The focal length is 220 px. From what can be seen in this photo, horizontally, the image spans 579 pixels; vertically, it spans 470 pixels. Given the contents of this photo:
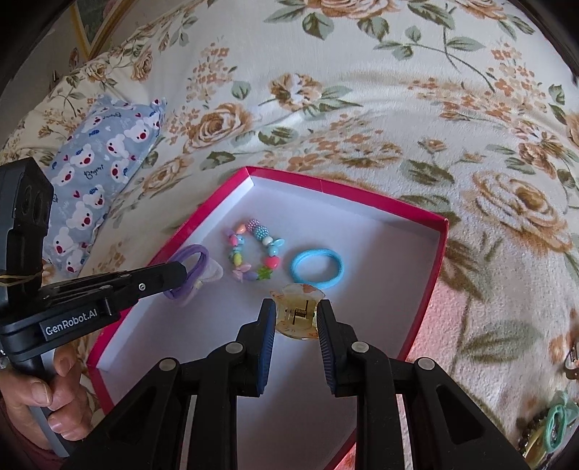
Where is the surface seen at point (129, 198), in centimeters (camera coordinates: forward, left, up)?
(42.7, 40.3, 12.1)

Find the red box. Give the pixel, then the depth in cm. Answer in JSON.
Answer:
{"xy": [426, 274], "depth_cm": 13.9}

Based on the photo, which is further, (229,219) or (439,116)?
(439,116)

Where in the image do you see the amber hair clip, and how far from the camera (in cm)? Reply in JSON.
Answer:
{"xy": [296, 310], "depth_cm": 12.8}

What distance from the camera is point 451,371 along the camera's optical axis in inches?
3.90

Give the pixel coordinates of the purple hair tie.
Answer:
(188, 269)

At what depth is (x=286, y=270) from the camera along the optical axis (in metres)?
0.18

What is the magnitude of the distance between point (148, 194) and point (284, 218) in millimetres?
353

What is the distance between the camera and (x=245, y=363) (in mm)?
74

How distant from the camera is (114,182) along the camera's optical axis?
42.6cm

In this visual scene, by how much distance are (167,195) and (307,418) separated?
0.38 metres

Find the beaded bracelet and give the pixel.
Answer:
(253,253)

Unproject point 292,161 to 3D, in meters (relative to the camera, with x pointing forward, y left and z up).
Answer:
(0.291, 0.002, 0.118)

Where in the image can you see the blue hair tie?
[316, 269]

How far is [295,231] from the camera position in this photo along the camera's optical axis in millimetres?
198

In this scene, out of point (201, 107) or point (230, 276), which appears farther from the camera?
point (201, 107)

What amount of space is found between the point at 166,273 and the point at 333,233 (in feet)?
0.45

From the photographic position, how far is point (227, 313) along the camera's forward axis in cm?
16.5

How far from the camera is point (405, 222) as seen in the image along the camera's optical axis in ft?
0.54

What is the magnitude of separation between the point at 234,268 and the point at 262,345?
11.5cm

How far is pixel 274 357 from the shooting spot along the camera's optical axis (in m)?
0.14

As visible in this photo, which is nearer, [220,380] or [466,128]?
[220,380]
